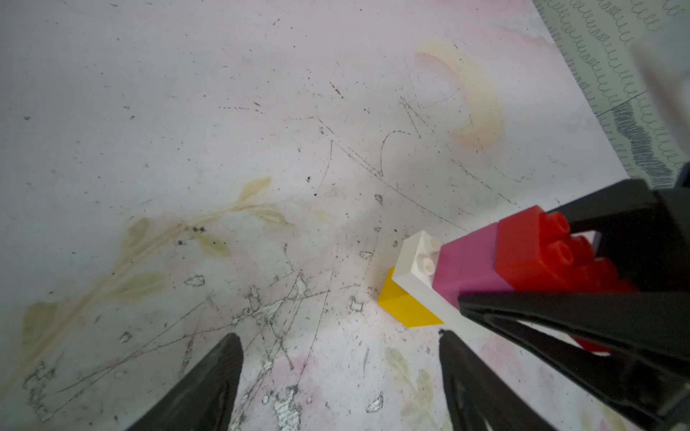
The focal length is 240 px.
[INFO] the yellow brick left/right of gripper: right
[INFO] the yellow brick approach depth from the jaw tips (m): 0.07
